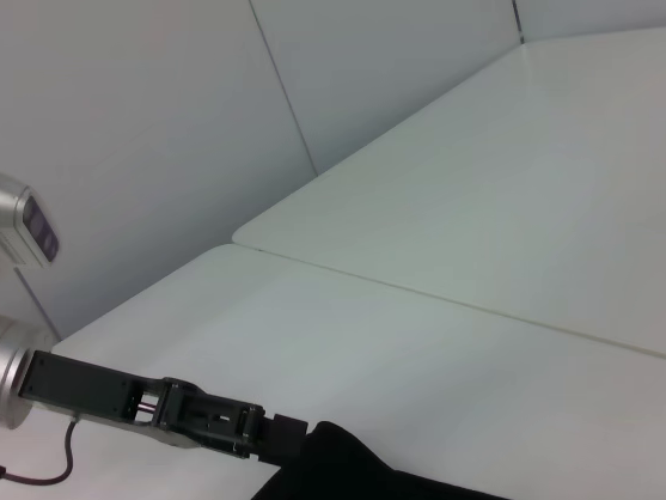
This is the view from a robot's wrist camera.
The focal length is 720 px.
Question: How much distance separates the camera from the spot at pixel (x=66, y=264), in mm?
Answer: The depth is 837 mm.

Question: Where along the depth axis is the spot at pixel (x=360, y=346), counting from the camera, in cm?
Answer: It's about 54.4 cm away.

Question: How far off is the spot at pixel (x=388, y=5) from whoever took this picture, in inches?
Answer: It's roughly 38.3 in from the lens.

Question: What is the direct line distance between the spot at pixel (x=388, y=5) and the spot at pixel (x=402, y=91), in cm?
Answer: About 11.8 cm, straight-line.

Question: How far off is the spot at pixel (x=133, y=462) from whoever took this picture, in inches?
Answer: The depth is 20.3 in.

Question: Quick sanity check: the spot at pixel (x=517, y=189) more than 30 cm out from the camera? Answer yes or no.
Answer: Yes.

